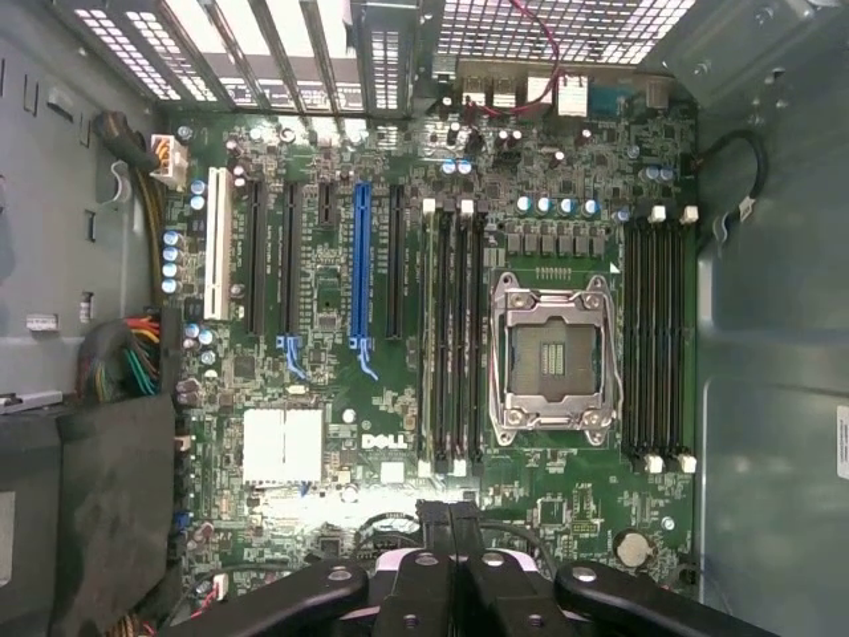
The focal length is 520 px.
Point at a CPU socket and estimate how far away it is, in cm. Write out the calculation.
Position in the image: (555, 378)
Opposite edges: (555, 289), (555, 429)
Apparent size = 429 − 289 = 140 px
True size ≈ 8.4 cm
Depth = focal length × true size ÷ apparent size = 520 × 8.4 ÷ 140 = 31.2 cm
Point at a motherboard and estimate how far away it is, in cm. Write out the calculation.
Position in the image: (419, 299)
Opposite edges: (186, 337), (693, 337)
Apparent size = 693 − 186 = 507 px
True size ≈ 30.7 cm
Depth = focal length × true size ÷ apparent size = 520 × 30.7 ÷ 507 = 31.5 cm
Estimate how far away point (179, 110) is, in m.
0.311
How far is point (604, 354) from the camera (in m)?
0.318
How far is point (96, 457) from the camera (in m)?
0.210
